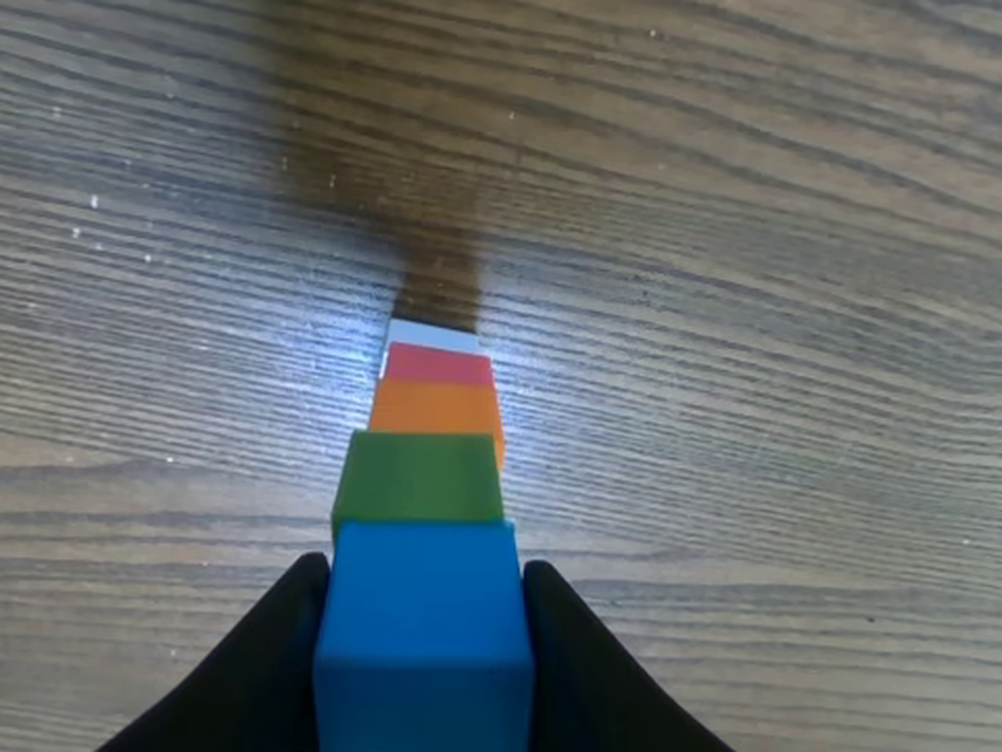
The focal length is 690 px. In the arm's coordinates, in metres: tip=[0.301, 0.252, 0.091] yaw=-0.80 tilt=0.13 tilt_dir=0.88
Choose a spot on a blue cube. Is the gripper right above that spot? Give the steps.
Blue cube: at (420, 648)
Spot straight below the gripper: (422, 593)
Error right in the image ≈ 0.000 m
Error up in the image ≈ 0.006 m (measured in the arm's xy plane; from this camera angle, the point appears below the landing spot)
Image right, in the arm's axes = (cos(yaw), sin(yaw)) = (cos(-0.80), sin(-0.80)) = (0.697, -0.717)
Image up, in the arm's axes = (-sin(yaw), cos(yaw)) = (0.717, 0.697)
Move = error right * image right + error up * image up = 0.000 * (0.697, -0.717) + 0.006 * (0.717, 0.697) = (0.004, 0.004) m
Goal = tip + move = (0.301, 0.252) + (0.004, 0.004) = (0.305, 0.256) m
Length of the move = sqrt(0.004^2 + 0.004^2) = 0.006 m
Lined up (within 0.02 m)? 0.006 < 0.02, so yes
